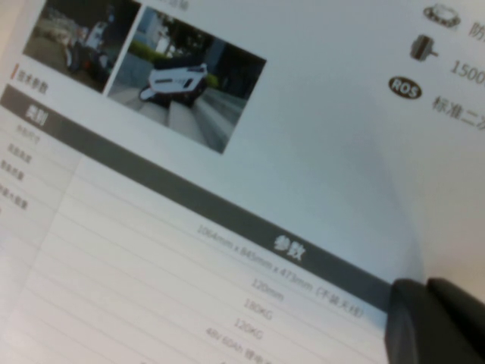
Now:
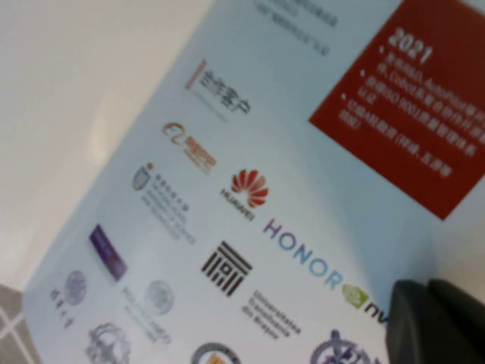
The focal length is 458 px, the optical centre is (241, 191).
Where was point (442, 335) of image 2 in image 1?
on the gripper
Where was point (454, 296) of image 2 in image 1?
on the gripper
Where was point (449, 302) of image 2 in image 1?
on the gripper
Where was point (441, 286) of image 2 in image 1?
on the gripper
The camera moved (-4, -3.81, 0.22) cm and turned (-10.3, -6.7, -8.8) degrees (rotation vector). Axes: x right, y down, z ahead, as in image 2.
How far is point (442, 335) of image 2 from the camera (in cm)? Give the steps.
Match in image 1: it moves with the camera, so can't triangulate
Depth ≈ 8.8 cm
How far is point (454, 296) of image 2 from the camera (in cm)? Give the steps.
Match in image 1: it moves with the camera, so can't triangulate
Depth ≈ 10.5 cm
